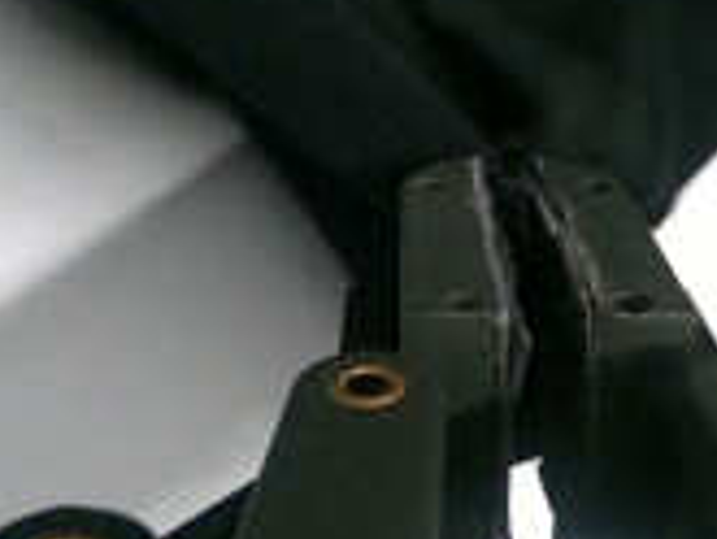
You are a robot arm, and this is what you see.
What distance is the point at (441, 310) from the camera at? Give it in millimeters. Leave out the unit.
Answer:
78
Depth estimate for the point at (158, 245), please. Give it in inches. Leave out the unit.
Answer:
5.3
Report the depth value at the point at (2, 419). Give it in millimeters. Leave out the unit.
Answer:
121
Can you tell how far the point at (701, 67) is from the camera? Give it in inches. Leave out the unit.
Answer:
7.3
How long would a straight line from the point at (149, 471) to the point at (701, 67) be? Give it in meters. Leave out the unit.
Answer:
0.131
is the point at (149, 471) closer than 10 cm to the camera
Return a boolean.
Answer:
False
